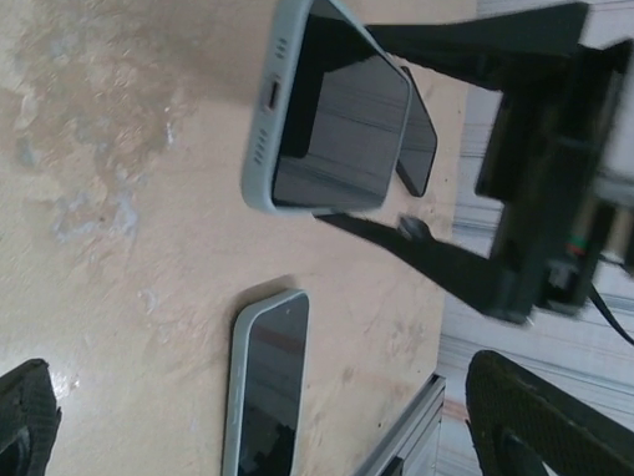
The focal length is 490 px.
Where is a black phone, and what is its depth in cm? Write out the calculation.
Pixel: (419, 147)
Edge pixels: (415, 196), (419, 92)
Size in the image = √((419 − 415)² + (196 − 92)²) = 104 px
Physical size ≈ 10.7 cm
Distance = focal length × physical size ÷ size in the image = 490 × 10.7 ÷ 104 = 50.4 cm
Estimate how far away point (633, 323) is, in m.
0.626
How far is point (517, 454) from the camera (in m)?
0.080
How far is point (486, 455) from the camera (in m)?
0.084
